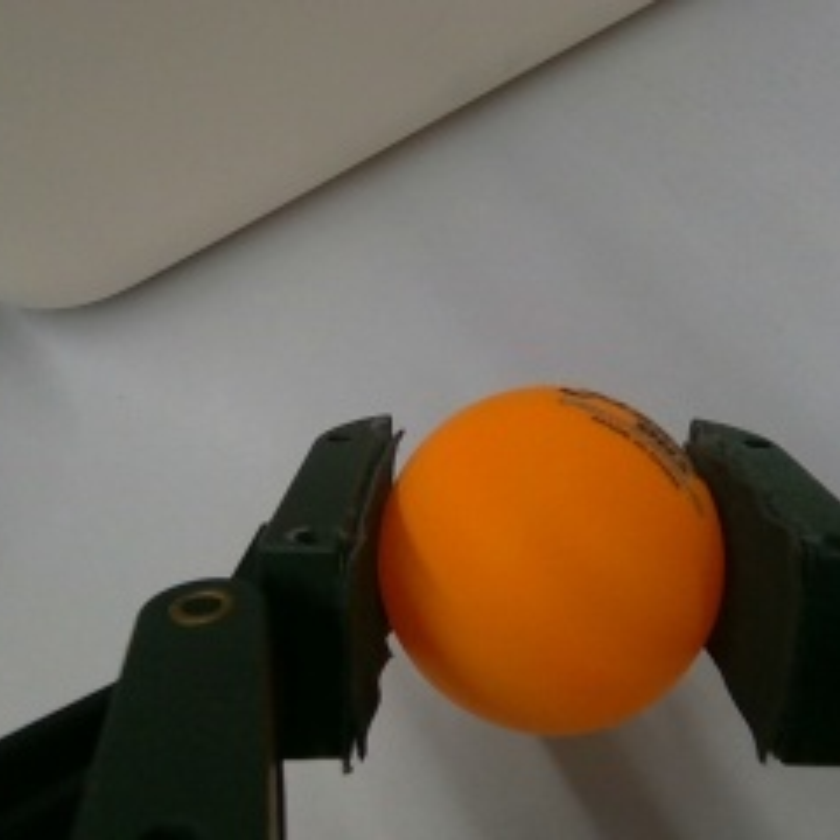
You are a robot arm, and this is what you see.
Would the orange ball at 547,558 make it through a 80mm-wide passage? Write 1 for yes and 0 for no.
1
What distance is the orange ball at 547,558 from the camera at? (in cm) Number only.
6.6
